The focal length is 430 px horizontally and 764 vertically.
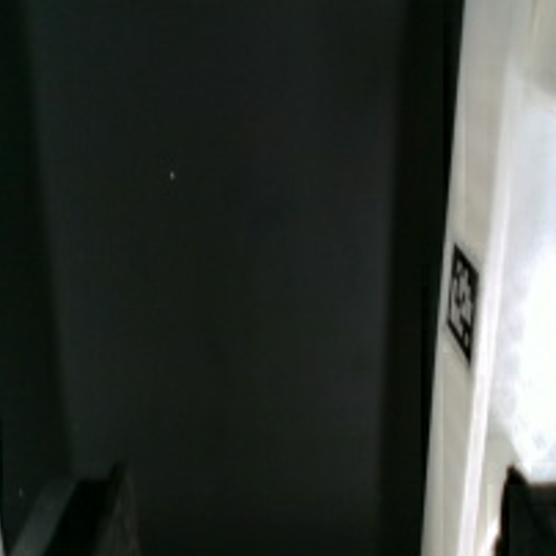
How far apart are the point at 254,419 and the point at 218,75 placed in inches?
3.16

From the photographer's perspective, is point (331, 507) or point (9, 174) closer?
point (9, 174)

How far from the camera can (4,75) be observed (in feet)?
0.50

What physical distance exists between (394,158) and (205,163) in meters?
0.07

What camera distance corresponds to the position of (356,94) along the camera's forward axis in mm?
159

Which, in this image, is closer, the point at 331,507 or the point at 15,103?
the point at 15,103

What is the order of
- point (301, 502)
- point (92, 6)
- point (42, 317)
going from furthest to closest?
point (301, 502) → point (42, 317) → point (92, 6)

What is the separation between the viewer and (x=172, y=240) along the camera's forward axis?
167 mm

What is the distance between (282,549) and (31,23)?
15.3 centimetres

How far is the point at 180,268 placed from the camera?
0.17 m

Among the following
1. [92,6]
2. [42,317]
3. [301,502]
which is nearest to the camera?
[92,6]

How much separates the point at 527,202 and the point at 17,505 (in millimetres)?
220

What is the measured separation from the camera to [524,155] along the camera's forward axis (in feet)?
0.54

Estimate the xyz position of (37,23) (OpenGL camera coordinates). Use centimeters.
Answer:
(-8.1, 4.8, -15.0)

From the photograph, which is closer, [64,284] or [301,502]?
[64,284]

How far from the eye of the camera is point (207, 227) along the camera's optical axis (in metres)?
0.17

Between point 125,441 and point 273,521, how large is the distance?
0.219ft

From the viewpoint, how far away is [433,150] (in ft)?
0.54

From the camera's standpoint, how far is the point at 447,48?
0.16 meters

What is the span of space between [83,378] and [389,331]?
0.12 m

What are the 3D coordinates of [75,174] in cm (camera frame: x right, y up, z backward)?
(-7.3, 2.1, -16.1)

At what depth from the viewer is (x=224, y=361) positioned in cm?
17.8

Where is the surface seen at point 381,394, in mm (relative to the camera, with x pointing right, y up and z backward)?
(44, -28, -184)
